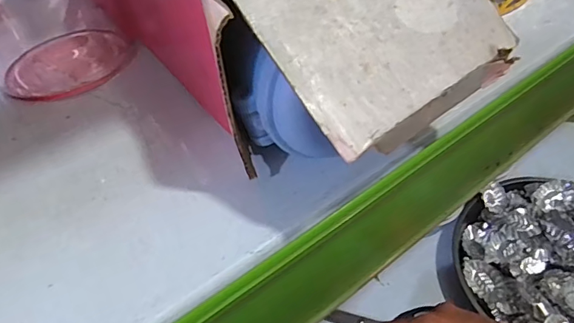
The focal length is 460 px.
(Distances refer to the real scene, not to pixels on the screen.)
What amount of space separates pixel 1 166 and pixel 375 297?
0.41m

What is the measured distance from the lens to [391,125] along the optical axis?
0.12 meters

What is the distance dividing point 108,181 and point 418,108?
4.75 inches

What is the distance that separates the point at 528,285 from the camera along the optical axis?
0.46 metres

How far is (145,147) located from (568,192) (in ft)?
1.68

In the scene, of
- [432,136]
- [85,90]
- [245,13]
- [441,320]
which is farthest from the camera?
[441,320]

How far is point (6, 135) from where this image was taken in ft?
0.71

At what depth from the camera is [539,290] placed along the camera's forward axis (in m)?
0.46

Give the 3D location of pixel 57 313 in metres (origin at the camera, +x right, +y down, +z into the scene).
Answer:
(-0.065, 0.043, 0.151)

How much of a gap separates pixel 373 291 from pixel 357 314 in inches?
1.29

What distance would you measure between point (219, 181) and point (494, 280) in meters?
0.41

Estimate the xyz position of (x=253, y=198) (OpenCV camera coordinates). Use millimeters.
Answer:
(-10, 12, 167)

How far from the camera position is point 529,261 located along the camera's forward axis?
1.557 ft

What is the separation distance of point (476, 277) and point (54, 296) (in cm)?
43.8

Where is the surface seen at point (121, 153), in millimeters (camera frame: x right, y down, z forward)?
(-65, -4, 196)

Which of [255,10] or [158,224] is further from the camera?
[158,224]

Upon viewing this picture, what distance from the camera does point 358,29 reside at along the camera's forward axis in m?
0.13

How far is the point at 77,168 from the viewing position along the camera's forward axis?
19.4cm

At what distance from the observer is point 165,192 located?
178 millimetres

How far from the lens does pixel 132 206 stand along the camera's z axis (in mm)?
175

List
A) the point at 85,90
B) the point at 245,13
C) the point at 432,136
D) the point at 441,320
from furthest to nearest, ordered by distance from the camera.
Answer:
the point at 441,320, the point at 85,90, the point at 432,136, the point at 245,13

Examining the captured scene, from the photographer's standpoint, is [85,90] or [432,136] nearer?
[432,136]
